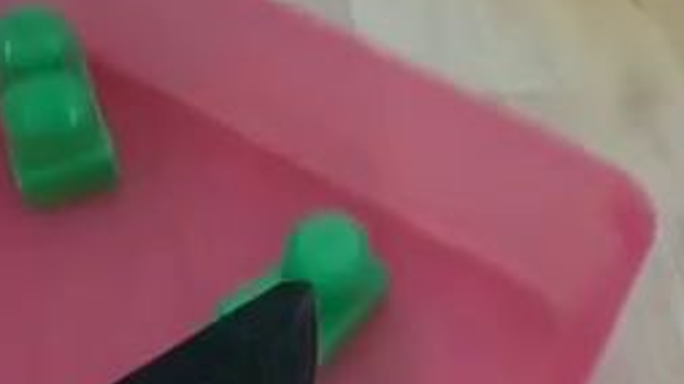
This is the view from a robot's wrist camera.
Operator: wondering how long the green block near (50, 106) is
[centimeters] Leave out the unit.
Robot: 6.6
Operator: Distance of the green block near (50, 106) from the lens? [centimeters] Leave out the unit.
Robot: 27.7
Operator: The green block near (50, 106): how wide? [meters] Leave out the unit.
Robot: 0.029
